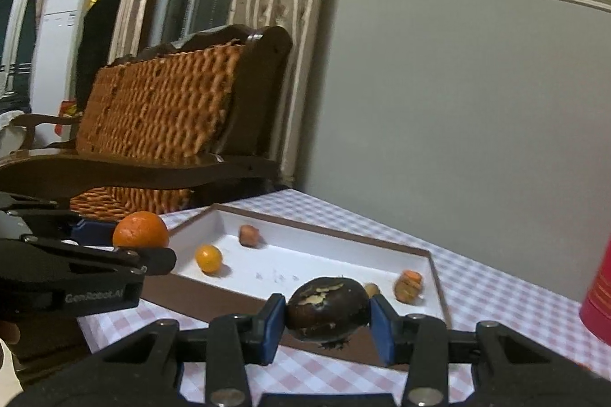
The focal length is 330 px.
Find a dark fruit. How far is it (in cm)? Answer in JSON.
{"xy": [327, 309], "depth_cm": 12.6}
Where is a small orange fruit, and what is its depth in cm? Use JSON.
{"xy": [141, 228], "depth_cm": 20.1}
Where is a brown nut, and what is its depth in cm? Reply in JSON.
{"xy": [249, 236], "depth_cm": 46.2}
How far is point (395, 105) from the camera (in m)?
0.66
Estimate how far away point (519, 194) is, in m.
0.53
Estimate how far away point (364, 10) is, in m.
0.66
